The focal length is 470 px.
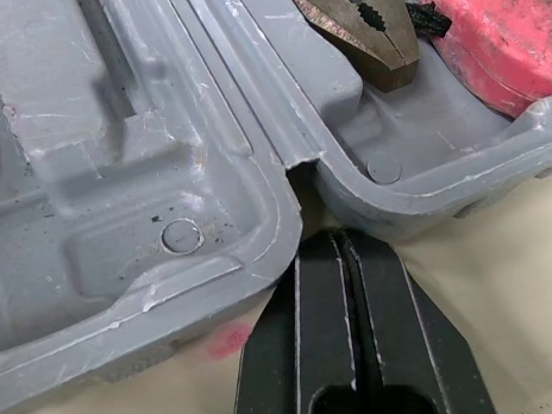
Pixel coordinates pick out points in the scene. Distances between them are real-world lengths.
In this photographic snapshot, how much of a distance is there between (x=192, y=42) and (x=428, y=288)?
2.85 inches

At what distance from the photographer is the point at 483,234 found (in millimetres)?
109

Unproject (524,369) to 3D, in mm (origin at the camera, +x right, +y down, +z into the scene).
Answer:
(53, 35, 96)

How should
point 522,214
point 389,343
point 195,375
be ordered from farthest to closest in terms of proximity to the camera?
1. point 522,214
2. point 195,375
3. point 389,343

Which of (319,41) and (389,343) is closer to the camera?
(389,343)

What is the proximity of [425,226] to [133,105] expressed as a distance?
0.222 ft

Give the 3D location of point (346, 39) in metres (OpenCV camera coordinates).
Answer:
(0.016, -0.038, 0.106)

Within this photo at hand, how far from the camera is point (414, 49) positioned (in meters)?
0.11

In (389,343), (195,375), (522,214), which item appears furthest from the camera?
(522,214)

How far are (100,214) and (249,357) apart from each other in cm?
4.8

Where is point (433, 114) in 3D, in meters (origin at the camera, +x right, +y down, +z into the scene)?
(0.039, -0.023, 0.114)

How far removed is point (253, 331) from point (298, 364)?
11mm

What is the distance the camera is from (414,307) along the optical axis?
0.233ft

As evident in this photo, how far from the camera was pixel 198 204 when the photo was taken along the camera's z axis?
99mm

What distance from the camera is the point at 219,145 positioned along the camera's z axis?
8.6 cm

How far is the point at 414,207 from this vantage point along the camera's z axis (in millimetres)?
77

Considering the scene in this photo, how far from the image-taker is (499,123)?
11.4cm

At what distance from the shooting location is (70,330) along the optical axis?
6.5cm

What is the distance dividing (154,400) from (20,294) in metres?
0.03

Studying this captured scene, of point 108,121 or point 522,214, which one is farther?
point 522,214

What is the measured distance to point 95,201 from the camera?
0.313 feet

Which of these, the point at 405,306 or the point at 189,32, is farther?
the point at 189,32

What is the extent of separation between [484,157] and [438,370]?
4.4 centimetres
